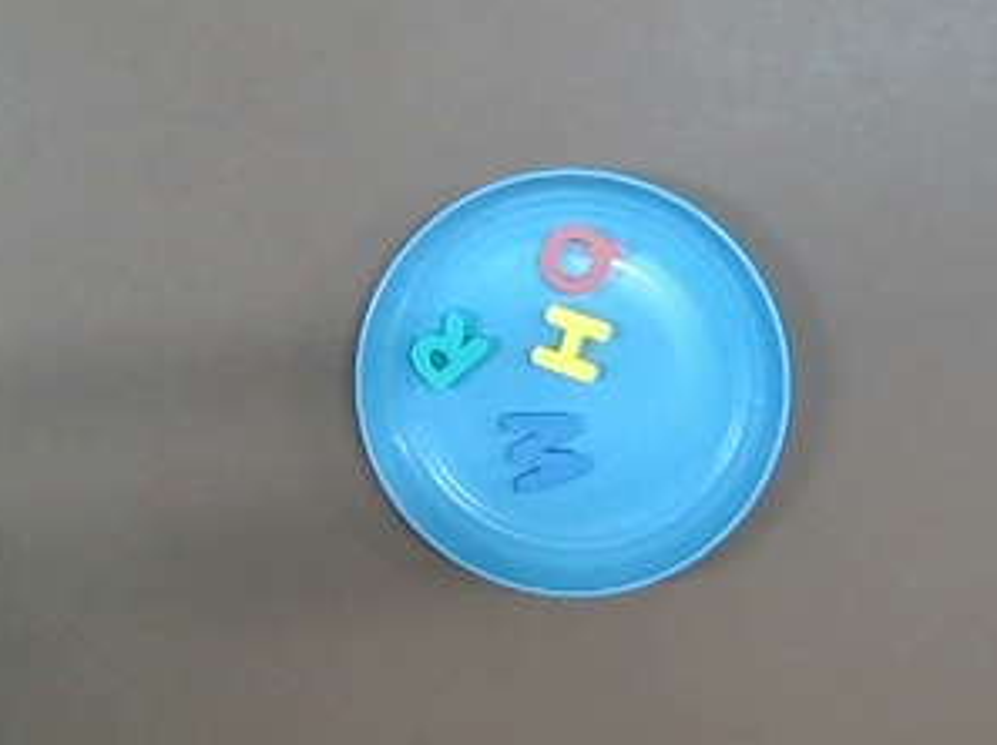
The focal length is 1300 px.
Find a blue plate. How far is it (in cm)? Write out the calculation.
Position in the image: (689, 488)
Edges: (354, 382), (790, 382)
Size in the image = 790 − 354 = 436 px
Physical size ≈ 19.9 cm
Depth = focal length × physical size / size in the image = 1300 × 19.9 / 436 = 59.3 cm
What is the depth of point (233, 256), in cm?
61.0
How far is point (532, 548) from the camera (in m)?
0.614
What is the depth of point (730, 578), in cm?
62.4
